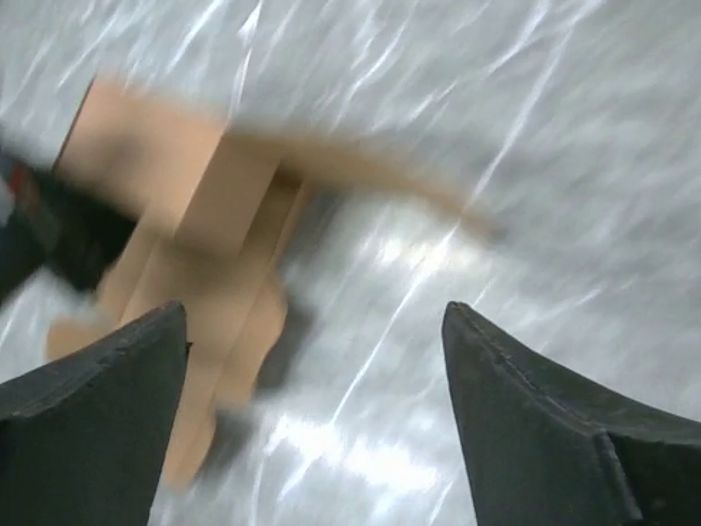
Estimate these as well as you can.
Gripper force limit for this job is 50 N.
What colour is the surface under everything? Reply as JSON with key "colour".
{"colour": "grey"}
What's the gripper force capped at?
50 N
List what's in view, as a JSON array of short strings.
["open cardboard box", "two gripper fingers", "dark object at the left edge", "shiny grey marbled surface"]
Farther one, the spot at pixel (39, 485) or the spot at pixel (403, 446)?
The spot at pixel (403, 446), by depth.
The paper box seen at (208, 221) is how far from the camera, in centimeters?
Roughly 28.3 centimetres.
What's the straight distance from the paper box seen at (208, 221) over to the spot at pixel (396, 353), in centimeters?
I get 13.2 centimetres.
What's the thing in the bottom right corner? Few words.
a dark gripper finger
